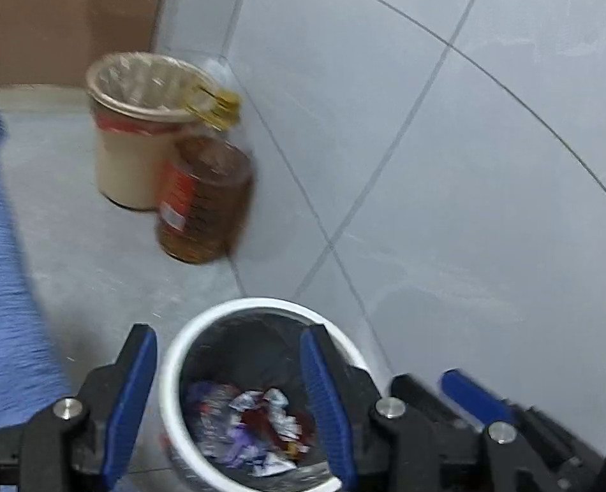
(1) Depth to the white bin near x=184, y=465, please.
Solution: 31.7 centimeters
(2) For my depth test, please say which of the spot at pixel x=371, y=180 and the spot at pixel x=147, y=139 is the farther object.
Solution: The spot at pixel x=147, y=139
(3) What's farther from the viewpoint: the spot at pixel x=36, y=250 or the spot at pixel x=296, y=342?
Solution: The spot at pixel x=36, y=250
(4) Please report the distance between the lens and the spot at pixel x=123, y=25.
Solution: 81.2 centimeters
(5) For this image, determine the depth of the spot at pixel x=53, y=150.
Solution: 81.8 centimeters
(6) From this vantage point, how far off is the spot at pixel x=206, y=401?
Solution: 48.6 centimeters
